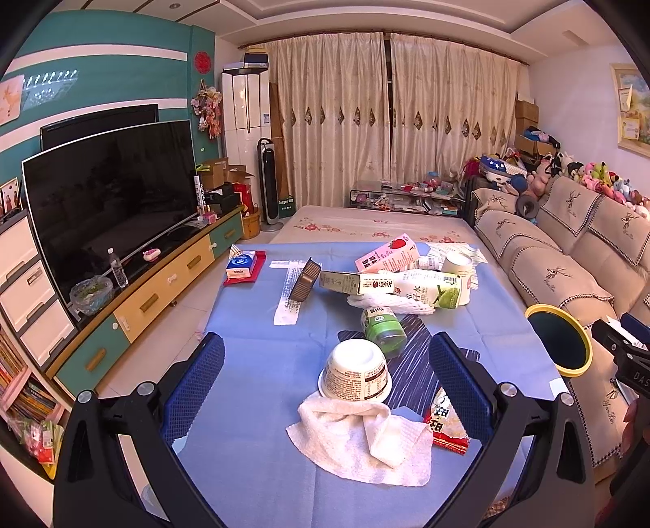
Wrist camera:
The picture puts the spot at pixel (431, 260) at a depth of 0.48 metres.
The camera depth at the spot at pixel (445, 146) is 2.38 metres.
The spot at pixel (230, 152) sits 2.29 metres from the camera.
